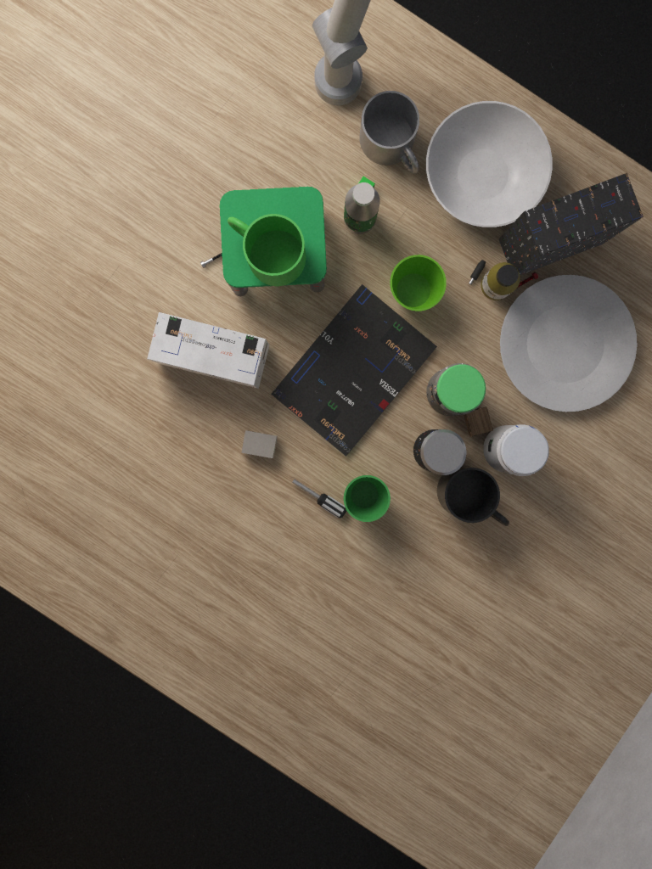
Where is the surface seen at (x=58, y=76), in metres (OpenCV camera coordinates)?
(-0.417, -0.557, 1.476)

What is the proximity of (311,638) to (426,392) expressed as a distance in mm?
424

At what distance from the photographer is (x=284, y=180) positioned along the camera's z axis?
4.846 feet

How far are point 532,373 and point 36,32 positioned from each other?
936 millimetres

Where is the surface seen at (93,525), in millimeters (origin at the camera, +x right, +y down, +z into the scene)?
(-362, 142, 1480)

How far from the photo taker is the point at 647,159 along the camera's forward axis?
227.5cm

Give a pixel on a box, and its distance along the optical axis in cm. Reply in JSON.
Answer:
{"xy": [570, 224], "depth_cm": 128.8}

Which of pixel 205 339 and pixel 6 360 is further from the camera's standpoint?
pixel 6 360

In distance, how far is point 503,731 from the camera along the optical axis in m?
1.481

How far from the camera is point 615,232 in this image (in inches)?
53.91

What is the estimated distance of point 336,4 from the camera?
1.207m

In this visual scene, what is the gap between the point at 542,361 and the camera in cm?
147.4

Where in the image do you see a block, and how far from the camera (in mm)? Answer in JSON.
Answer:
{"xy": [478, 422], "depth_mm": 1455}

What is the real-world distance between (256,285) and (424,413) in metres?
0.331

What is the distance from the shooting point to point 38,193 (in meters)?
1.477

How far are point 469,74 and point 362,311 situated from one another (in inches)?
15.95

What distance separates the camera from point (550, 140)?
1.477 m
